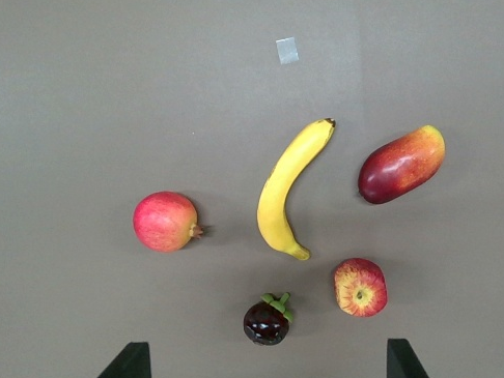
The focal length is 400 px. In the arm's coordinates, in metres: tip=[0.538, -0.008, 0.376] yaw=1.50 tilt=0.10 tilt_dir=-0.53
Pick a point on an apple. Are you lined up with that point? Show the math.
Apple: pixel (361, 288)
Going straight down, the gripper lands at: (302, 193)
Gap right in the image ≈ 0.073 m
Gap up in the image ≈ -0.109 m
Image right, in the arm's axes = (cos(yaw), sin(yaw)) = (cos(1.50), sin(1.50)) = (0.071, 0.997)
Image up, in the arm's axes = (-sin(yaw), cos(yaw)) = (-0.997, 0.071)
Move = gap right × image right + gap up × image up = 0.073 × (0.071, 0.997) + (-0.109) × (-0.997, 0.071) = (0.114, 0.065) m
Goal = tip + move = (0.538, -0.008) + (0.114, 0.065) = (0.652, 0.057) m
Length of the move = √(0.114² + 0.065²) = 0.131 m
Lined up (within 0.02 m)? 0.131 ≥ 0.02, so no
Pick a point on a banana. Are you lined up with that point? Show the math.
Banana: pixel (285, 189)
Going straight down, the gripper lands at: (302, 193)
Gap right in the image ≈ -0.020 m
Gap up in the image ≈ 0.011 m
Image right, in the arm's axes = (cos(yaw), sin(yaw)) = (cos(1.50), sin(1.50)) = (0.071, 0.997)
Image up, in the arm's axes = (-sin(yaw), cos(yaw)) = (-0.997, 0.071)
Move = gap right × image right + gap up × image up = -0.020 × (0.071, 0.997) + 0.011 × (-0.997, 0.071) = (-0.012, -0.019) m
Goal = tip + move = (0.538, -0.008) + (-0.012, -0.019) = (0.526, -0.027) m
Length of the move = √((-0.012)² + (-0.019)²) = 0.022 m
Lined up (within 0.02 m)? 0.022 ≥ 0.02, so no
